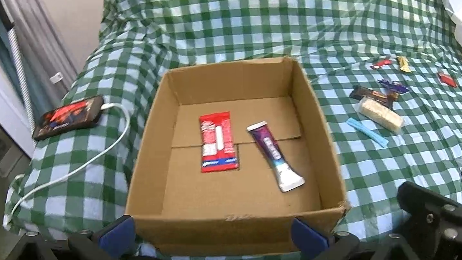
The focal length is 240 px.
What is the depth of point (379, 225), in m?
0.326
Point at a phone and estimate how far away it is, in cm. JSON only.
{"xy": [82, 113], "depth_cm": 37.6}
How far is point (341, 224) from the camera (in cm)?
34.5
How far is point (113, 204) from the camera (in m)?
0.348
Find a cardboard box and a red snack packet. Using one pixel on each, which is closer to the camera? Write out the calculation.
Cardboard box: at (183, 209), depth ~ 38.7 cm
Red snack packet: at (218, 153), depth ~ 43.6 cm
Compare the depths: 38.7 < 43.6
Closer to the camera: cardboard box
